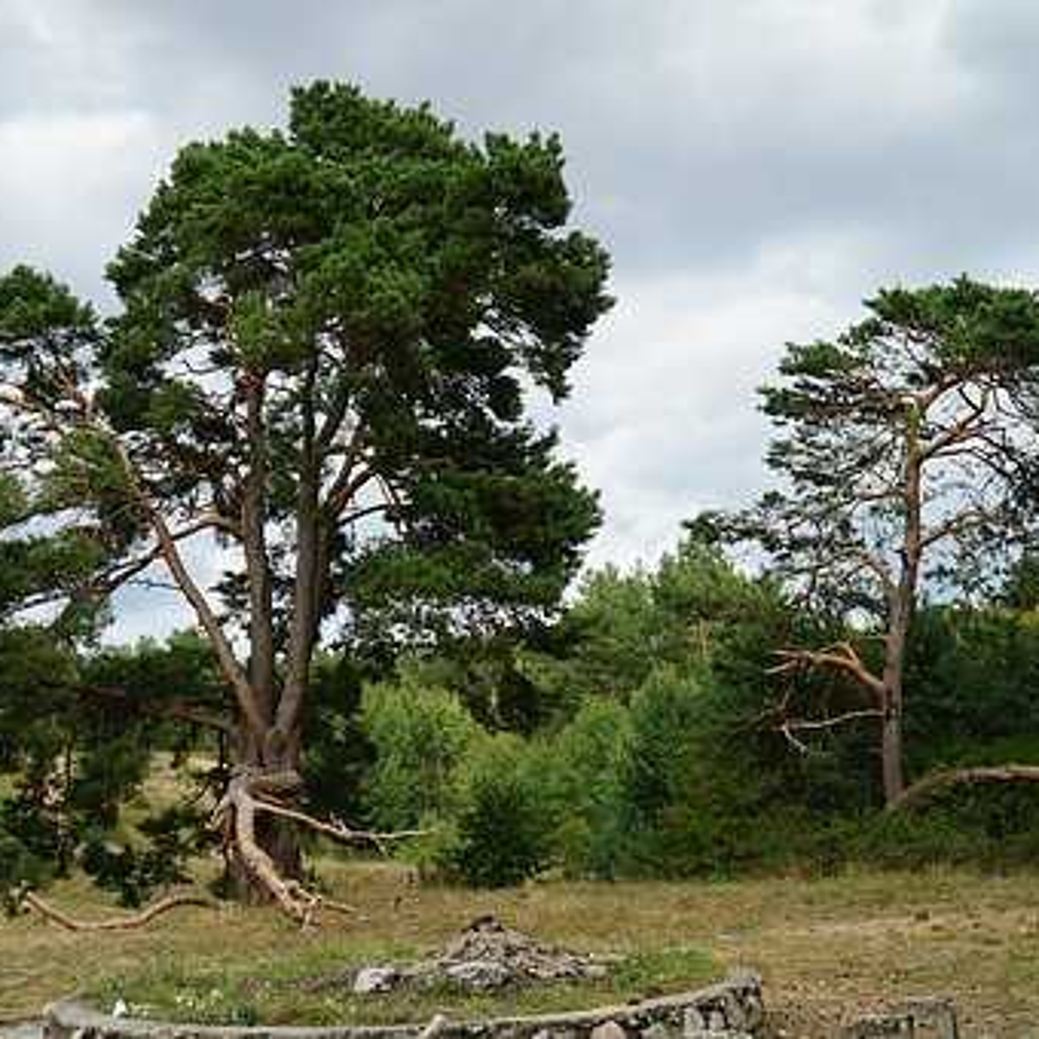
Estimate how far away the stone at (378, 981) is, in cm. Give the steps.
Edges: (351, 981), (399, 976)
Real size ≈ 31.7 cm
Size in pixels = √((399 - 351)² + (981 - 976)²) = 48 px
Focal length ≈ 1670 px
Distance = focal length · real size / size in pixels = 1670 · 31.7 / 48 = 1102.9 cm
